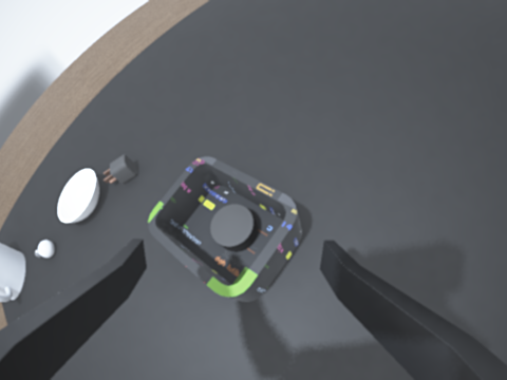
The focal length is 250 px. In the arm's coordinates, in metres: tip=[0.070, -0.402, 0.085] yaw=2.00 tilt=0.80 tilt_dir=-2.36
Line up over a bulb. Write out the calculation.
Bulb: at (45, 249)
Spot straight below the gripper: (255, 273)
Offset right in the image ≈ -0.311 m
Offset up in the image ≈ 0.034 m
Image right, in the arm's axes = (cos(yaw), sin(yaw)) = (cos(2.00), sin(2.00)) = (-0.416, 0.909)
Image up, in the arm's axes = (-sin(yaw), cos(yaw)) = (-0.909, -0.416)
Move = offset right × image right + offset up × image up = -0.311 × (-0.416, 0.909) + 0.034 × (-0.909, -0.416) = (0.098, -0.297) m
New position = tip + move = (0.070, -0.402) + (0.098, -0.297) = (0.168, -0.699) m
Length of the move = √(0.098² + (-0.297)²) = 0.313 m
Lined up before moving (within 0.02 m)? 0.313 ≥ 0.02, so no
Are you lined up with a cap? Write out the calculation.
Cap: at (235, 228)
Spot straight below the gripper: (255, 273)
Offset right in the image ≈ -0.022 m
Offset up in the image ≈ 0.044 m
Image right, in the arm's axes = (cos(yaw), sin(yaw)) = (cos(2.00), sin(2.00)) = (-0.416, 0.909)
Image up, in the arm's axes = (-sin(yaw), cos(yaw)) = (-0.909, -0.416)
Move = offset right × image right + offset up × image up = -0.022 × (-0.416, 0.909) + 0.044 × (-0.909, -0.416) = (-0.031, -0.038) m
New position = tip + move = (0.070, -0.402) + (-0.031, -0.038) = (0.039, -0.440) m
Length of the move = √((-0.031)² + (-0.038)²) = 0.049 m
Lined up (within 0.02 m)? 0.049 ≥ 0.02, so no
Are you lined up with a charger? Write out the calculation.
Charger: at (120, 170)
Spot straight below the gripper: (255, 273)
Offset right in the image ≈ -0.173 m
Offset up in the image ≈ 0.134 m
Image right, in the arm's axes = (cos(yaw), sin(yaw)) = (cos(2.00), sin(2.00)) = (-0.416, 0.909)
Image up, in the arm's axes = (-sin(yaw), cos(yaw)) = (-0.909, -0.416)
Move = offset right × image right + offset up × image up = -0.173 × (-0.416, 0.909) + 0.134 × (-0.909, -0.416) = (-0.050, -0.213) m
New position = tip + move = (0.070, -0.402) + (-0.050, -0.213) = (0.020, -0.615) m
Length of the move = √((-0.050)² + (-0.213)²) = 0.219 m
Lined up (within 0.02 m)? 0.219 ≥ 0.02, so no
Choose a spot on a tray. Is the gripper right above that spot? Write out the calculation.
Tray: at (196, 213)
Spot straight below the gripper: (255, 273)
Offset right in the image ≈ -0.069 m
Offset up in the image ≈ 0.072 m
Image right, in the arm's axes = (cos(yaw), sin(yaw)) = (cos(2.00), sin(2.00)) = (-0.416, 0.909)
Image up, in the arm's axes = (-sin(yaw), cos(yaw)) = (-0.909, -0.416)
Move = offset right × image right + offset up × image up = -0.069 × (-0.416, 0.909) + 0.072 × (-0.909, -0.416) = (-0.037, -0.093) m
New position = tip + move = (0.070, -0.402) + (-0.037, -0.093) = (0.033, -0.495) m
Length of the move = √((-0.037)² + (-0.093)²) = 0.100 m
Lined up (within 0.02 m)? 0.100 ≥ 0.02, so no
